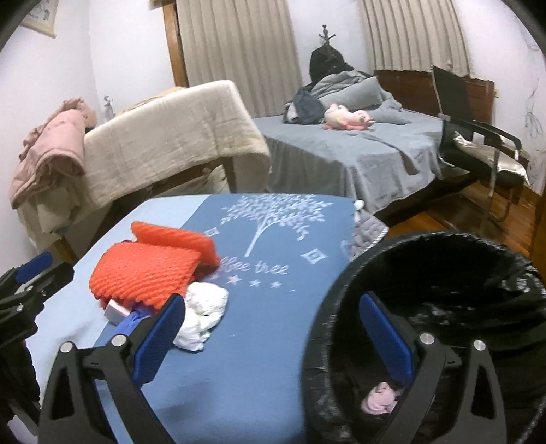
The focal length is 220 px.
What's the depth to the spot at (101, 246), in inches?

approx. 16.4 inches

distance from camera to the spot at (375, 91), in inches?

approx. 50.0 inches

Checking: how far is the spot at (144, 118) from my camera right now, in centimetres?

approx. 55.5 centimetres

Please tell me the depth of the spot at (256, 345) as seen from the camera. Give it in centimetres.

approx. 19.1 centimetres

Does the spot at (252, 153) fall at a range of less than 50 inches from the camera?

yes

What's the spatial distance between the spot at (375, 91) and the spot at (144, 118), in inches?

approx. 59.5 inches

